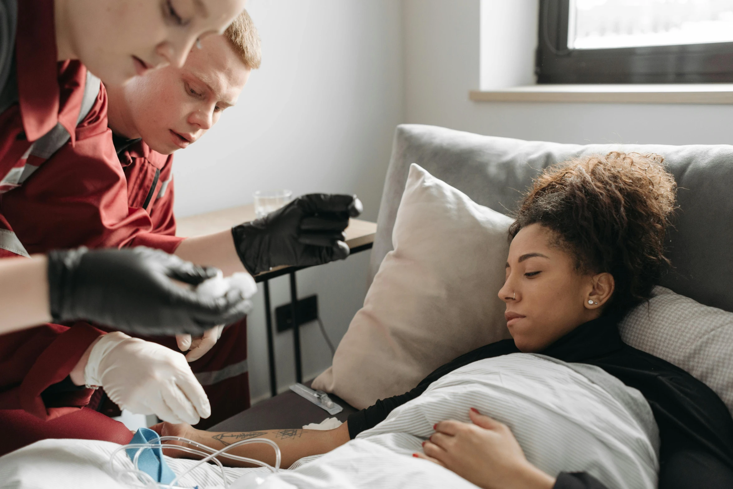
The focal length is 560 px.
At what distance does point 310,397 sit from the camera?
1262 millimetres

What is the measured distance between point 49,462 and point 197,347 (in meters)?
0.39

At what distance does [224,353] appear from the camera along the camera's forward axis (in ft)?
5.13

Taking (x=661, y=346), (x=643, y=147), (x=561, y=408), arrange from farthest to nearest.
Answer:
(x=643, y=147) → (x=661, y=346) → (x=561, y=408)

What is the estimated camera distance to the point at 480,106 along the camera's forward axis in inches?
81.4

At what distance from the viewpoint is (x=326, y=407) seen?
3.98ft

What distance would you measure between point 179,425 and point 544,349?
0.74 m

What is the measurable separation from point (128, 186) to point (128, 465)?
0.59 m

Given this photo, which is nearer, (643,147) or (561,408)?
(561,408)

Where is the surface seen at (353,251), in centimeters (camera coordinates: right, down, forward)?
(-4, 2, 163)

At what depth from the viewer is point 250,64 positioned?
1.16m

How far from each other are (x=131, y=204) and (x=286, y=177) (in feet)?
2.90

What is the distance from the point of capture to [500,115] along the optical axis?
2008 millimetres

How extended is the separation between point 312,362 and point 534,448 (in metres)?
1.60

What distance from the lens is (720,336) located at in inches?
35.0

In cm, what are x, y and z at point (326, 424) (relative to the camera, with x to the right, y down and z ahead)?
(-8, 36, 113)

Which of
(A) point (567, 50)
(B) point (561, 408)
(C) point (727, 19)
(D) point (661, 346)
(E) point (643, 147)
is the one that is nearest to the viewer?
(B) point (561, 408)

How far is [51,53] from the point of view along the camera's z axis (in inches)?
26.9

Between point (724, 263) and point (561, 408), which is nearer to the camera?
point (561, 408)

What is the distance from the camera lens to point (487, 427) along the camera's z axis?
80cm

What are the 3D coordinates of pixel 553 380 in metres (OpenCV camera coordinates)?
(0.28, 0.21, 0.85)

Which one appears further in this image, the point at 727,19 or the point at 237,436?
the point at 727,19

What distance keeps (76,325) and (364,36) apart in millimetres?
1630
